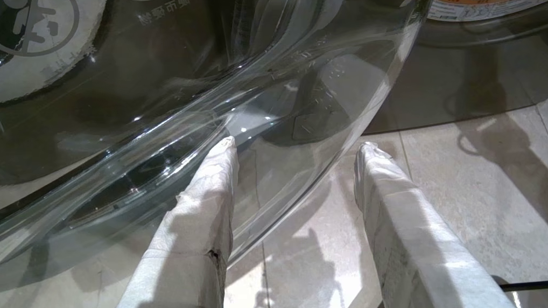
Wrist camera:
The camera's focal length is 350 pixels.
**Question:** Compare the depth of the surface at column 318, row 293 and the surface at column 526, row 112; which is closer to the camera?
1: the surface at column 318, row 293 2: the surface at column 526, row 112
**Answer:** 1: the surface at column 318, row 293

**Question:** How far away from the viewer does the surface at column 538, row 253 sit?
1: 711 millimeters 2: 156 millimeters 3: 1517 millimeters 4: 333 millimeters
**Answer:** 1: 711 millimeters

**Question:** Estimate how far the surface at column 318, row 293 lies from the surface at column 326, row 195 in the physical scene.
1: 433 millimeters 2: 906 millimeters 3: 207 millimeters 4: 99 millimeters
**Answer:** 3: 207 millimeters

